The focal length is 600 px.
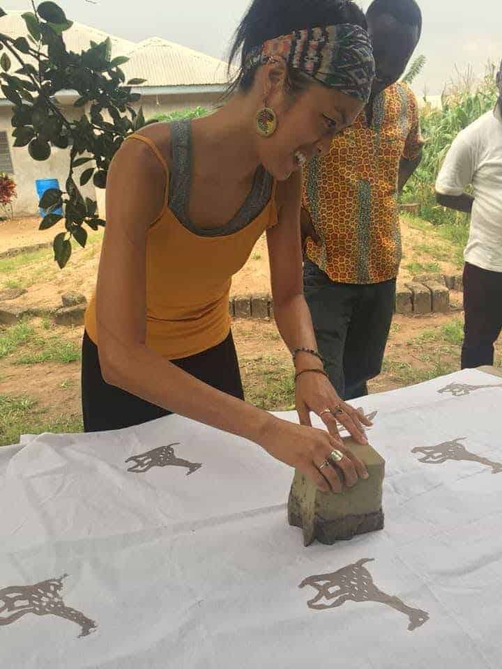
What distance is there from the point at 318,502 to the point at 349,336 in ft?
4.17

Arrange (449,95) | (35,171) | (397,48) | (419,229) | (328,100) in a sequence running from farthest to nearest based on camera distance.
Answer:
(35,171) → (449,95) → (419,229) → (397,48) → (328,100)

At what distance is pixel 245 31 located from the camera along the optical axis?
3.79 ft

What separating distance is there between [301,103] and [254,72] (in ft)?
0.44

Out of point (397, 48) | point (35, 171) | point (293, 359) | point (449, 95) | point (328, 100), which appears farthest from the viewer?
point (35, 171)

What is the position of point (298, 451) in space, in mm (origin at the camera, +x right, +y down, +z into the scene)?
(82, 200, 1021)

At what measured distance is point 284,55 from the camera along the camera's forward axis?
1065 millimetres

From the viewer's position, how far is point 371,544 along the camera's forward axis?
1.03 m

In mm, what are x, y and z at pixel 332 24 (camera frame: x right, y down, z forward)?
(149, -566, 1085)

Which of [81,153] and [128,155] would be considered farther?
[81,153]

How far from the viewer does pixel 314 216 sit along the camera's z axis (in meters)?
2.04

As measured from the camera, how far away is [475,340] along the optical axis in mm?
2514

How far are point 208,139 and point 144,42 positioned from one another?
44.1 feet

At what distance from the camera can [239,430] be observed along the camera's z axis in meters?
1.06

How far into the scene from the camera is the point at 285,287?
5.03 feet

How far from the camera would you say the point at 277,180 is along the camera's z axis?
1402 mm

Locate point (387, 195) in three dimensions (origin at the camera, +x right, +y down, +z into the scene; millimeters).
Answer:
(476, -486, 2078)

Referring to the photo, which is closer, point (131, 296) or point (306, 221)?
point (131, 296)

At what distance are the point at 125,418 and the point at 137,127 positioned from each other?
2.56 ft

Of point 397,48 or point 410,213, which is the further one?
point 410,213

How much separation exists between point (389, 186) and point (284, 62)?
1.10 metres

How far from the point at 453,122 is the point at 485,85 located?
0.85 meters

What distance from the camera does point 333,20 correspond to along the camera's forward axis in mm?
1087
